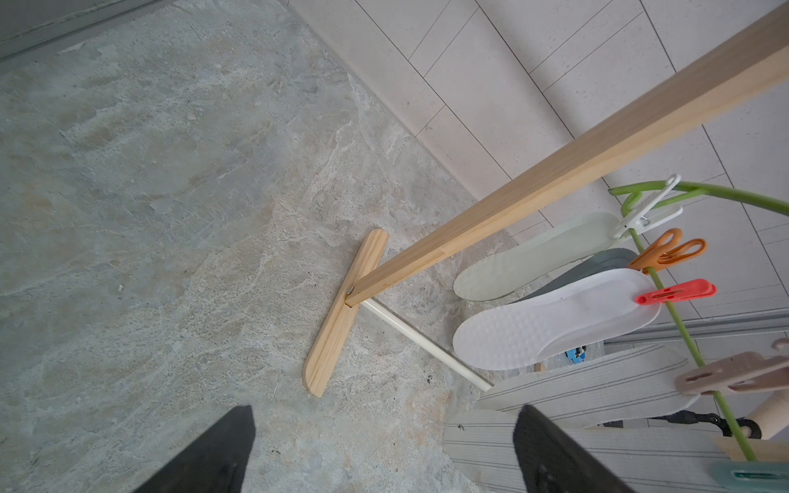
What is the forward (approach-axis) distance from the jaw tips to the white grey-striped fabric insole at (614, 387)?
0.106 m.
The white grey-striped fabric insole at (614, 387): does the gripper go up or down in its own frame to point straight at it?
Down.
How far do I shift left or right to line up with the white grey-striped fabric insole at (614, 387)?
Right: 0.205 m.
